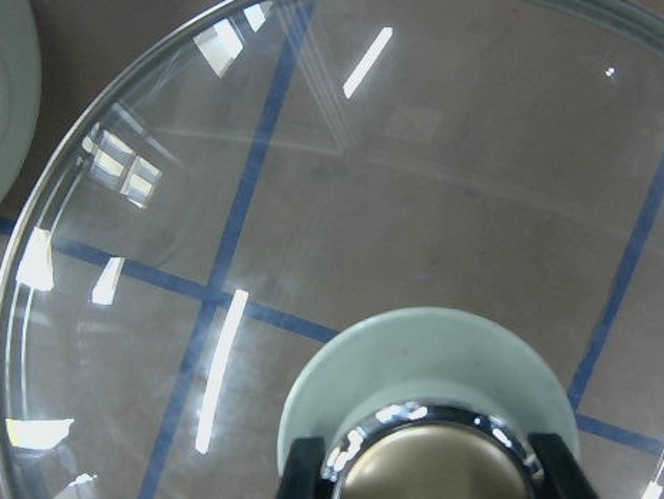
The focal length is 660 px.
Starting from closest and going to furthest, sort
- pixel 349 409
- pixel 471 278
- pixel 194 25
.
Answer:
1. pixel 349 409
2. pixel 194 25
3. pixel 471 278

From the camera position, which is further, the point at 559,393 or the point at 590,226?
the point at 590,226

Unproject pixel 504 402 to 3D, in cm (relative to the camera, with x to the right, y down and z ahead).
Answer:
(4.0, 3.5, 15.0)

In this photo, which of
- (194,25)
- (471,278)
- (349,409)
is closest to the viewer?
(349,409)

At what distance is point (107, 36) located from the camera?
0.40 meters

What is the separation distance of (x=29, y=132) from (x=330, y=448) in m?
0.28

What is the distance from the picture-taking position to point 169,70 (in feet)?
0.64

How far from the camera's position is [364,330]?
155 millimetres

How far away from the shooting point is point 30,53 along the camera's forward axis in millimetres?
351

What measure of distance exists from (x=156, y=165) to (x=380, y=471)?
0.421 ft

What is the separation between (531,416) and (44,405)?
145 mm

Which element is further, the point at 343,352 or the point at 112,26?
the point at 112,26

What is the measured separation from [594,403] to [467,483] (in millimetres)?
341

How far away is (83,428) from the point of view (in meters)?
0.22

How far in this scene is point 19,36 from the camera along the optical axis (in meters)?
0.34

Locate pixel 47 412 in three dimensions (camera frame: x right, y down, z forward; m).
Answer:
(-0.086, 0.050, 0.210)

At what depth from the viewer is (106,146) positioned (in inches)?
7.84

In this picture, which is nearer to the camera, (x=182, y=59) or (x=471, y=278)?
(x=182, y=59)

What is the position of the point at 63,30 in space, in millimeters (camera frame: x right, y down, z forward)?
(-158, -129, 396)

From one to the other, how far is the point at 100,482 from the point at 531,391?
0.14 m

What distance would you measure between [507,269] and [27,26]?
0.29 meters

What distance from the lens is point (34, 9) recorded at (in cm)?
39.5

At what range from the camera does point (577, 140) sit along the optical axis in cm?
33.3
